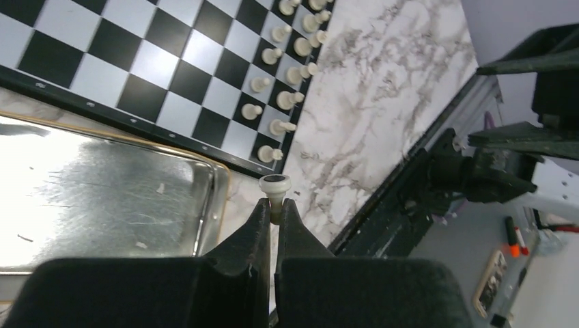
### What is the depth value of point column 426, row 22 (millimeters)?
about 506 millimeters

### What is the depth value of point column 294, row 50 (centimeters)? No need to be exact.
about 33 centimeters

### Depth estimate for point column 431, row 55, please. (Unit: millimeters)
about 518 millimeters

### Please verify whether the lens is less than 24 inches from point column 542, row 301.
no

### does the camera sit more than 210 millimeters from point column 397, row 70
yes

